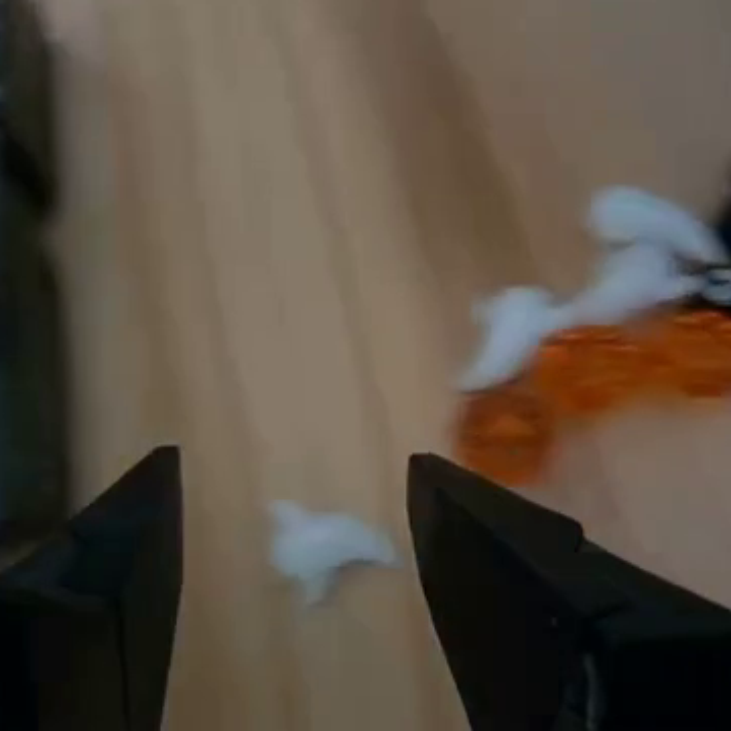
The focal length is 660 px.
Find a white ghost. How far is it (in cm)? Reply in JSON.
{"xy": [321, 541], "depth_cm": 16.2}
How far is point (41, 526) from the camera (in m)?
0.158
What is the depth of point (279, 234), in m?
0.199
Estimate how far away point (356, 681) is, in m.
0.155
